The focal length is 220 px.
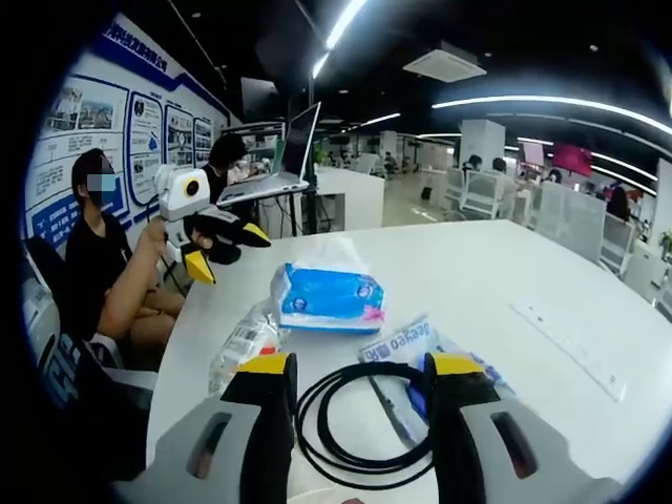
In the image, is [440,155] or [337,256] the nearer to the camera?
[337,256]

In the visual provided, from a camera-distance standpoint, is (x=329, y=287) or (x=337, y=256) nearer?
(x=329, y=287)

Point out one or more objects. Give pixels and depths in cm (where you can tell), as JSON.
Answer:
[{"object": "blue printed pouch", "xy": [404, 344], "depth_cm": 24.7}, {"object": "black cable coil", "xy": [362, 424]}, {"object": "tissue pack", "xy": [327, 297], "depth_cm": 25.2}, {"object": "white table", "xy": [545, 284], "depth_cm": 39.3}]

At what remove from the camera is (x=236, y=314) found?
0.315m

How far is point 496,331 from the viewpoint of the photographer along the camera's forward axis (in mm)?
285

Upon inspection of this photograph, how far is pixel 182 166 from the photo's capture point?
2.047 m

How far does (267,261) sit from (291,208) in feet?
3.978

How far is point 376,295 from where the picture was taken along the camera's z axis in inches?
11.16

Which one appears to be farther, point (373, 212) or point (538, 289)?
point (373, 212)

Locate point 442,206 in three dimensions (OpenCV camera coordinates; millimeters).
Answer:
(1613, -951, 4023)

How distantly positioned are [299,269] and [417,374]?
0.572 ft

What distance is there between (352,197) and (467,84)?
347.2cm

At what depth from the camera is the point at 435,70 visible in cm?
244.0

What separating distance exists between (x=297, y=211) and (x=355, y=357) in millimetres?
1718

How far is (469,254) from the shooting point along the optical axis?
53.6 cm

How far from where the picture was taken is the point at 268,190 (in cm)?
55.8

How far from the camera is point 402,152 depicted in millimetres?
5133

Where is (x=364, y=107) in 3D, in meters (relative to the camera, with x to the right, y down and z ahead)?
(0.152, -3.729, 4.729)
